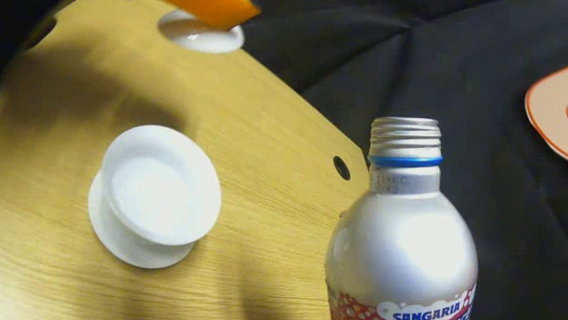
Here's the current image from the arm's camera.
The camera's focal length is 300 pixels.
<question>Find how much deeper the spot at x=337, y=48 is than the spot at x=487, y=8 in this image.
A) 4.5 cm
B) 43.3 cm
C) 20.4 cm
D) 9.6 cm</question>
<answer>C) 20.4 cm</answer>
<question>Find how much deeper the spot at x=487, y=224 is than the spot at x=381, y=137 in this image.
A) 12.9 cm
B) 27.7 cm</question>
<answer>B) 27.7 cm</answer>
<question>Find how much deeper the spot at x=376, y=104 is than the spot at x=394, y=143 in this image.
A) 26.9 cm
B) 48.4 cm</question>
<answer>B) 48.4 cm</answer>
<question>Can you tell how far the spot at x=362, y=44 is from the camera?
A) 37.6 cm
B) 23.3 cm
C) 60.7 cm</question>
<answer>C) 60.7 cm</answer>
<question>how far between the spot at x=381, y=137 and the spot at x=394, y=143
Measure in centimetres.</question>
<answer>0.5 cm.</answer>
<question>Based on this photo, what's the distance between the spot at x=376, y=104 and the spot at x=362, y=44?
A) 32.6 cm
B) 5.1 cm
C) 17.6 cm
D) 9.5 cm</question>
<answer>C) 17.6 cm</answer>
